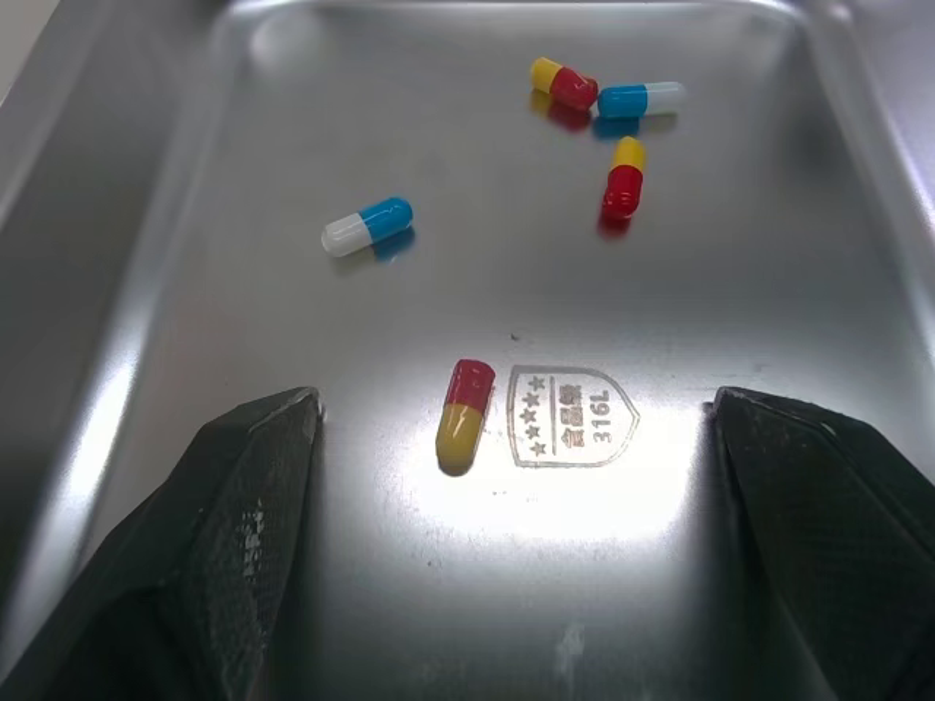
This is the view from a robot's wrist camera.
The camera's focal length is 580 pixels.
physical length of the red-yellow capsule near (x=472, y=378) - 0.8 in.
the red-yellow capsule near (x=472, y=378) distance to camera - 4.0 in.
